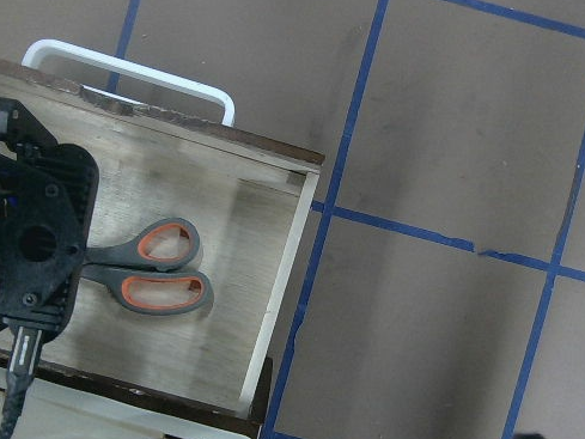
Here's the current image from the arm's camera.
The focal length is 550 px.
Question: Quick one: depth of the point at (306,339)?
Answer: 55.6 cm

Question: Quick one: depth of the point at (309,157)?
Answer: 39.5 cm

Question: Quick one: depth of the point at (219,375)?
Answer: 43.8 cm

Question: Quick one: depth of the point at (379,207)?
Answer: 56.0 cm

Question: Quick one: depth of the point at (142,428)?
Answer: 32.5 cm

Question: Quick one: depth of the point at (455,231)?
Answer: 55.9 cm

